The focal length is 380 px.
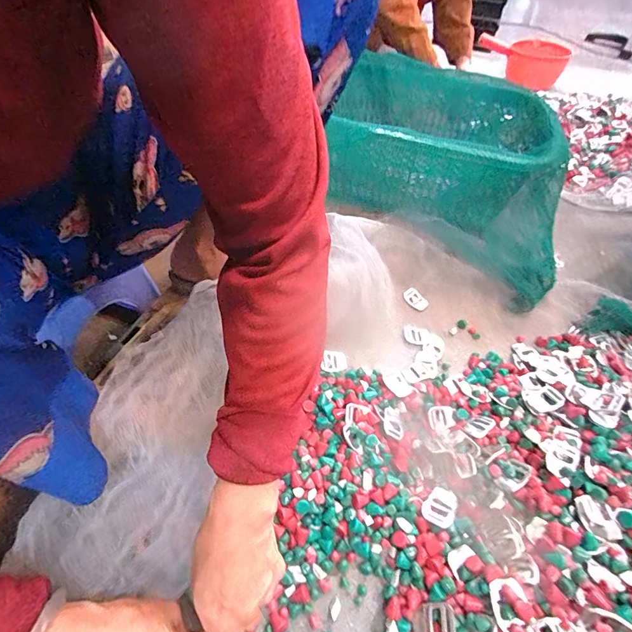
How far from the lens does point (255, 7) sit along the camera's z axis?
0.160m

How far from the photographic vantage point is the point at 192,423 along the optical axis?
1.025 ft

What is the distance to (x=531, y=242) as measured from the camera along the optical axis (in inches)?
26.97

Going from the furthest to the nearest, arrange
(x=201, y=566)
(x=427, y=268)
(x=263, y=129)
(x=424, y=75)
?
(x=424, y=75), (x=427, y=268), (x=201, y=566), (x=263, y=129)

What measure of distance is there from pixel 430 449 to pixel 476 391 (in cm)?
10.7

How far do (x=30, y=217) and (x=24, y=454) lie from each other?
21.1 cm

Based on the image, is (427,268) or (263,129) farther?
(427,268)

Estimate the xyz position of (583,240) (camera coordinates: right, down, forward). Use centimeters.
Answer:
(53.0, -14.8, 76.1)

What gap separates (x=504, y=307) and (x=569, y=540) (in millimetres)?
367

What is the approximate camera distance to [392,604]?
34.2 cm

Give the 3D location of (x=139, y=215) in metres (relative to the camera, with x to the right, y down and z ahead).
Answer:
(-0.178, -0.101, 0.393)

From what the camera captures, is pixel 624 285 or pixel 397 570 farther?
pixel 624 285

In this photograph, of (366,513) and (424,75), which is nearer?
(366,513)

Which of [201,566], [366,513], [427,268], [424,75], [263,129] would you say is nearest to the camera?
[263,129]

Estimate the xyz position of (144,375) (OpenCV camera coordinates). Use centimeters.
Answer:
(-14.1, 5.0, 31.5)

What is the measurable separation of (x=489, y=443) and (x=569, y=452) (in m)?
0.081

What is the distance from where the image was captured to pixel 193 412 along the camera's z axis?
315mm

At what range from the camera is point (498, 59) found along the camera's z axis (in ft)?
4.364

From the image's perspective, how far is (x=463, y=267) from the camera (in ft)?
2.122

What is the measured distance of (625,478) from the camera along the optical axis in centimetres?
36.2

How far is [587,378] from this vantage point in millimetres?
490

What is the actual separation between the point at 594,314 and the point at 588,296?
0.038 meters

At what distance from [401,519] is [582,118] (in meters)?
1.084
